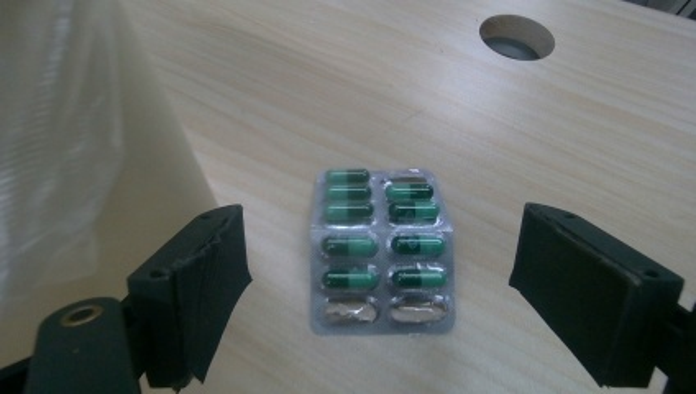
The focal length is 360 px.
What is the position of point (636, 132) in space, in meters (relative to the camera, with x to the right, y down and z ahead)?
(0.161, -0.036, 0.198)

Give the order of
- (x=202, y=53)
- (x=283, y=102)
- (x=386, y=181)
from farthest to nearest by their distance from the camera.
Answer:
(x=202, y=53) → (x=283, y=102) → (x=386, y=181)

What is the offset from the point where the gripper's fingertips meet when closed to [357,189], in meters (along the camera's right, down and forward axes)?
(-0.005, -0.010, 0.046)

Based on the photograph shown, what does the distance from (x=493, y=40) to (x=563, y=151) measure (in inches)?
4.11

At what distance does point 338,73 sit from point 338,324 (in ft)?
0.480

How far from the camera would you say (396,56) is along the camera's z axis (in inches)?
8.84

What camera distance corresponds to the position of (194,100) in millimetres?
202

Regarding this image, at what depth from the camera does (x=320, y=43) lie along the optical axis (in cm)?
22.9

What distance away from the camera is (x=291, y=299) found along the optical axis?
0.483ft

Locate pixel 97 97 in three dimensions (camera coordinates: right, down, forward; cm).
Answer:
(-4.7, -1.9, 6.6)

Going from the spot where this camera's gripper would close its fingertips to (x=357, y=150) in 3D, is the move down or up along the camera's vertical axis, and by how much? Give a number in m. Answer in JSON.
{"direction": "up", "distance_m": 0.031}

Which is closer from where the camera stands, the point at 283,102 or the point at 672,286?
the point at 672,286

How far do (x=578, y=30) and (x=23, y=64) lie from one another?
295mm

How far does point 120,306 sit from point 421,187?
0.403 feet

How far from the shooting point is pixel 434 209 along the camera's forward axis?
0.496 ft

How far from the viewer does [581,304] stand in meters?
0.072

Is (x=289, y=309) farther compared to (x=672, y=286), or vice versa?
(x=289, y=309)

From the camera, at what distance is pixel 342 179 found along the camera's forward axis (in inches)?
6.48

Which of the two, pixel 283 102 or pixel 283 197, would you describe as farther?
pixel 283 102

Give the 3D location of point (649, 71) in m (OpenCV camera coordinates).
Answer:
(0.190, -0.079, 0.223)

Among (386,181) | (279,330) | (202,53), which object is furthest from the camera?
(202,53)

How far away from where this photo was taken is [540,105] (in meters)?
0.206

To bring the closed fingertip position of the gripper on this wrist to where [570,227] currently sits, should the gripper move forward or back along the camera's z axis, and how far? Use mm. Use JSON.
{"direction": "back", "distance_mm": 35}

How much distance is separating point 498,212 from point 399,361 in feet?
0.274

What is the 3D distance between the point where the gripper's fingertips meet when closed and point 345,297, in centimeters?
4.6

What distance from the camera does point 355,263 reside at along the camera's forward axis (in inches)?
5.63

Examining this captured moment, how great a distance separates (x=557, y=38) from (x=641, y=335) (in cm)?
23.4
